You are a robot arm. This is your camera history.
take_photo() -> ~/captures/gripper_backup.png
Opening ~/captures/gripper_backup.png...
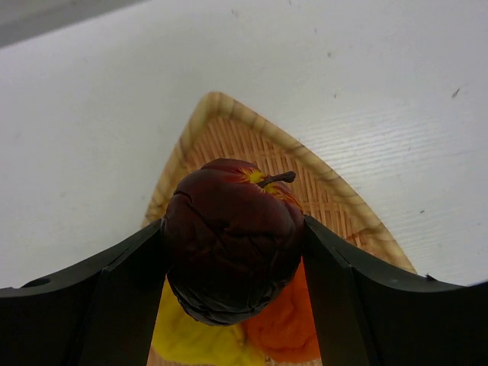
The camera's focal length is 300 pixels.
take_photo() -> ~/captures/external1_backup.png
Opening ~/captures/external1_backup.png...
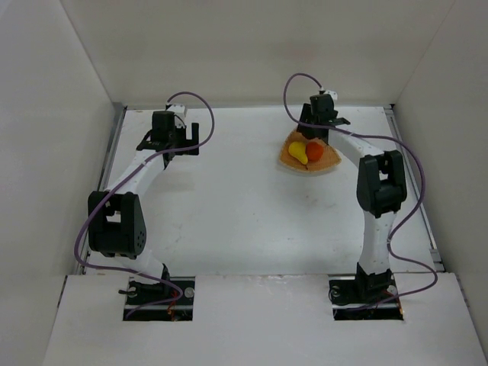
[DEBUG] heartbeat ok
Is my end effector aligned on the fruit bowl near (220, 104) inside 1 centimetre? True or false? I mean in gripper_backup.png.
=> false
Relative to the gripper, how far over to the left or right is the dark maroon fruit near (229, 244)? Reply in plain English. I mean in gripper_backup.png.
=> That's 0.1 centimetres left.
